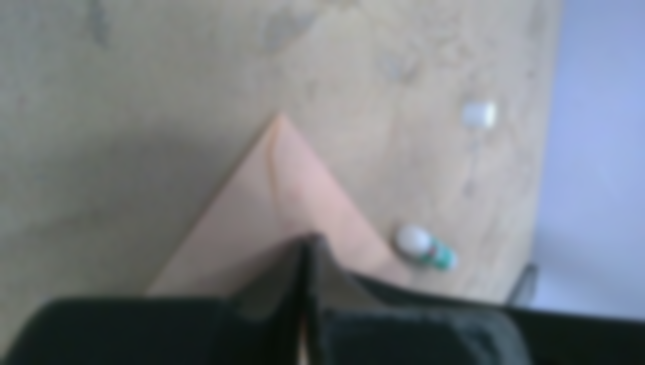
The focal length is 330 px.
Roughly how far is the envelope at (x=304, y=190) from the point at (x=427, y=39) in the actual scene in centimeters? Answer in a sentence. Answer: The segment joining the envelope at (x=304, y=190) and the point at (x=427, y=39) has a length of 13.7 cm.
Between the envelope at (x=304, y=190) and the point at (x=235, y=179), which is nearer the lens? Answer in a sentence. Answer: Of the point at (x=235, y=179) and the envelope at (x=304, y=190), the shallower in depth is the point at (x=235, y=179).
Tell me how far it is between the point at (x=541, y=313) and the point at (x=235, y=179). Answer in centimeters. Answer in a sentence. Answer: The distance separating the point at (x=541, y=313) and the point at (x=235, y=179) is roughly 12.8 cm.
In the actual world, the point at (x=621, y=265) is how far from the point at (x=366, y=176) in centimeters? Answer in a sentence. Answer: The distance of the point at (x=621, y=265) from the point at (x=366, y=176) is about 63.6 cm.
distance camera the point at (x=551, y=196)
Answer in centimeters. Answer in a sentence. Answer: In camera coordinates, the point at (x=551, y=196) has a depth of 60.1 cm.
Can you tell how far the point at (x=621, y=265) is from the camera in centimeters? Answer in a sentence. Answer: Seen from the camera, the point at (x=621, y=265) lies at a depth of 56.3 cm.
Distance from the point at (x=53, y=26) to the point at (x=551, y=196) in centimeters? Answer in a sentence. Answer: The distance of the point at (x=551, y=196) from the point at (x=53, y=26) is about 71.4 cm.
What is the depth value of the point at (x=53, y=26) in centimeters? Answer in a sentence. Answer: The point at (x=53, y=26) has a depth from the camera of 7.8 cm.
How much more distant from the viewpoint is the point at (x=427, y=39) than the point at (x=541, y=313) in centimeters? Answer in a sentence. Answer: From the viewpoint, the point at (x=427, y=39) is farther than the point at (x=541, y=313) by approximately 8.6 cm.
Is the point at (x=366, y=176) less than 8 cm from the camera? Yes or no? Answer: No
